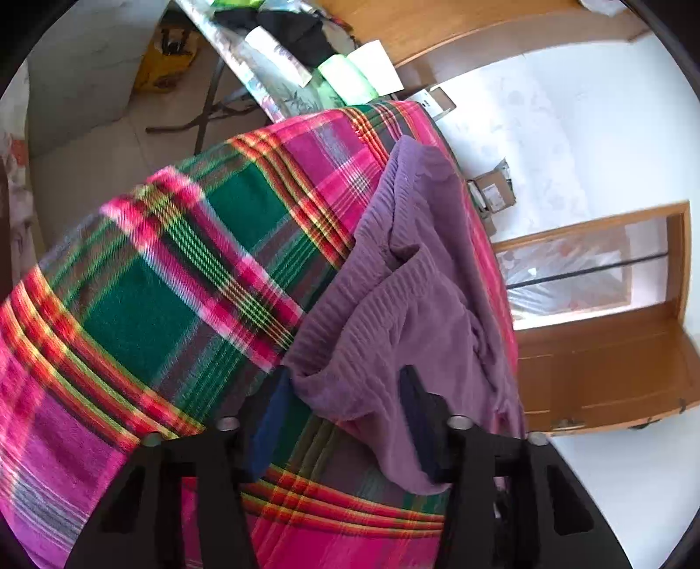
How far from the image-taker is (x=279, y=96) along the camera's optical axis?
0.315 m

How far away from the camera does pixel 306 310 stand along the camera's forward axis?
14.7 centimetres

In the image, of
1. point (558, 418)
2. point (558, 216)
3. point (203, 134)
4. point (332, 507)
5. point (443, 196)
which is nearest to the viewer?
point (332, 507)

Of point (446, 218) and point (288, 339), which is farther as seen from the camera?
point (446, 218)

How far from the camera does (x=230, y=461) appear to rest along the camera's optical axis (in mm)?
62

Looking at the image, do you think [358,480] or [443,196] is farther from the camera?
[443,196]

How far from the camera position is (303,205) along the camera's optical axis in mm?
153

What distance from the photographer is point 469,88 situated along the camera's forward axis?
95.7 cm

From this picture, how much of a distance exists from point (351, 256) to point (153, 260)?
120 millimetres

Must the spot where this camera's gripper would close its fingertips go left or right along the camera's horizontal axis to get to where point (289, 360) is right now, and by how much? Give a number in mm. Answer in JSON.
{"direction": "left", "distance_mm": 30}

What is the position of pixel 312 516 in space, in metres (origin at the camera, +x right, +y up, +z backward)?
(-0.021, -0.126, -0.120)

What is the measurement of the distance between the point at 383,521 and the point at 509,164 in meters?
1.531

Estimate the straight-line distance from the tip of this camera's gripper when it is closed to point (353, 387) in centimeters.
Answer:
1.4

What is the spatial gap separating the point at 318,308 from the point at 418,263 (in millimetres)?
83

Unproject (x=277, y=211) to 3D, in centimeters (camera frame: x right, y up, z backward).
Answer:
(-3.9, 4.9, -13.8)

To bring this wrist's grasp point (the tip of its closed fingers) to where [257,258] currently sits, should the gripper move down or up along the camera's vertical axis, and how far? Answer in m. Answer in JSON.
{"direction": "up", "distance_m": 0.056}

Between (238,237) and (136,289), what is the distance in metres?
0.055

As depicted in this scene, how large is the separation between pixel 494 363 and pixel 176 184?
38.9 centimetres

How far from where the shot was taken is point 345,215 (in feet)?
0.597

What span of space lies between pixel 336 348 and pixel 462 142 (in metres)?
1.475

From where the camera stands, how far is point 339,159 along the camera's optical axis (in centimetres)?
18.6

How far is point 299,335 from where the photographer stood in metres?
0.138

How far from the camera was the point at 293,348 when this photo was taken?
134mm

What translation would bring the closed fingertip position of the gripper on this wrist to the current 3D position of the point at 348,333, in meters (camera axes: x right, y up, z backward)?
(0.000, 0.017, -0.015)

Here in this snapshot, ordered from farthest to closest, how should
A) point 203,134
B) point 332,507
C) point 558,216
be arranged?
point 558,216, point 203,134, point 332,507

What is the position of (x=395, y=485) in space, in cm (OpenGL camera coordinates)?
(3.8, -15.0, -18.0)

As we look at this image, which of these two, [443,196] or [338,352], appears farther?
[443,196]
